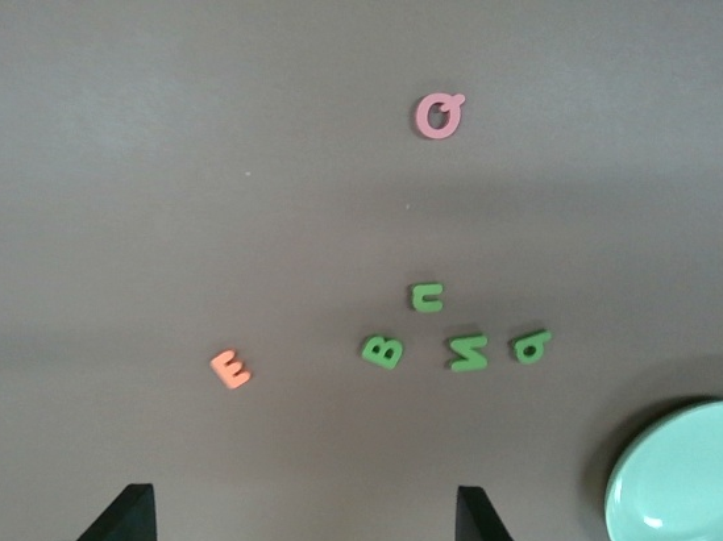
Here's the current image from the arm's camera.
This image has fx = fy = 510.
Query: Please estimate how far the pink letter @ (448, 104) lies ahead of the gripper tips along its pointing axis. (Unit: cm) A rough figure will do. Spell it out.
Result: twenty-three centimetres
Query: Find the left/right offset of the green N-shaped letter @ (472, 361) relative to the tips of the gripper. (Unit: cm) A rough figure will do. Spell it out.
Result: right by thirteen centimetres
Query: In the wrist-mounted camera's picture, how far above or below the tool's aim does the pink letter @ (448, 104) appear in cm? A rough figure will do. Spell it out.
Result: up by twenty centimetres
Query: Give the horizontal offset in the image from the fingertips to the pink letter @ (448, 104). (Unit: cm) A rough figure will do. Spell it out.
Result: right by nine centimetres
